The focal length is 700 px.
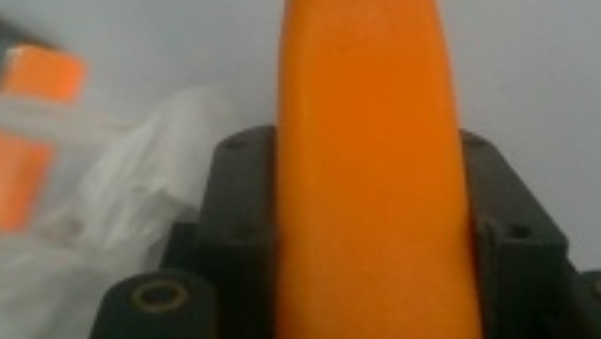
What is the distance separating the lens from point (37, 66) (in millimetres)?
175

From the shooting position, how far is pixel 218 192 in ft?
0.295

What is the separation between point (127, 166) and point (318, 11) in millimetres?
76

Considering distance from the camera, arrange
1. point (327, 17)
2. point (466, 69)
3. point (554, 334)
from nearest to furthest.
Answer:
point (554, 334) → point (327, 17) → point (466, 69)

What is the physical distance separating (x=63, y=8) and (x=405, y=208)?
0.429 feet

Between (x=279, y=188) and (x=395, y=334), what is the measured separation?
0.024 metres

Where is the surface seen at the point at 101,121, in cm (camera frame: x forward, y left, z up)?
(16.9, 4.8, 1.2)

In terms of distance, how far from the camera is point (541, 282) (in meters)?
0.079

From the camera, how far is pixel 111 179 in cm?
15.9

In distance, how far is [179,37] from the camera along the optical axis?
0.176 metres

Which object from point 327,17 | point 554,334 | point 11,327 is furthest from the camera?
point 11,327

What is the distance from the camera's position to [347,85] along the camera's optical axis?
0.094 meters

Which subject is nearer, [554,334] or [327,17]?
[554,334]

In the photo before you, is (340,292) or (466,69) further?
(466,69)

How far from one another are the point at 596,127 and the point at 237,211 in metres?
0.108

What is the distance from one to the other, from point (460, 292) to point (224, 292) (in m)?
0.027

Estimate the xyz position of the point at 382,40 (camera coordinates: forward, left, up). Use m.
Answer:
(0.097, -0.011, 0.018)

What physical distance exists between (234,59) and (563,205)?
84 mm

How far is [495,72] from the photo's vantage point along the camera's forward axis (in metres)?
0.168

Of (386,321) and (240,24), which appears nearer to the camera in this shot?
(386,321)

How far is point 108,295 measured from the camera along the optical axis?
7.3 centimetres

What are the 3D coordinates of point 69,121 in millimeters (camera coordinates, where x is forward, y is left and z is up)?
(170, 56, 12)

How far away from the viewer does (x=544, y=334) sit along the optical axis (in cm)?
7.9
